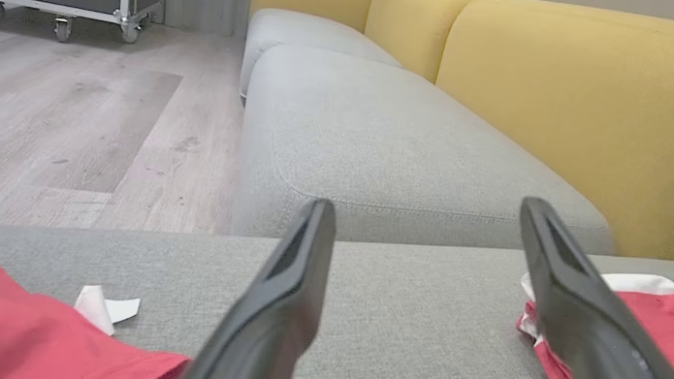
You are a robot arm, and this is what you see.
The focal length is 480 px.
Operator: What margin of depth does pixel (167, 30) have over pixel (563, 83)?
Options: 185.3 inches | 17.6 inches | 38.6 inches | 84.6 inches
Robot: 84.6 inches
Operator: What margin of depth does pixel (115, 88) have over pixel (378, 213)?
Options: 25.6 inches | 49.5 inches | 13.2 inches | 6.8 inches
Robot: 49.5 inches
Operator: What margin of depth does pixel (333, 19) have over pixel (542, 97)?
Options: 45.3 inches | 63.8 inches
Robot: 63.8 inches
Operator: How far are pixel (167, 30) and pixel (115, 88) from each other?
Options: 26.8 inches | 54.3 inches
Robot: 54.3 inches
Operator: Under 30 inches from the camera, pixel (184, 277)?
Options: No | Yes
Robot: Yes
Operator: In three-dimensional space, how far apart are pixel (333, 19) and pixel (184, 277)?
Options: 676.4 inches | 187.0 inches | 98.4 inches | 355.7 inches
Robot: 98.4 inches
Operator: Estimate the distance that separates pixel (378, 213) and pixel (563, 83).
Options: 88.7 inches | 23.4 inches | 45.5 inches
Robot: 23.4 inches
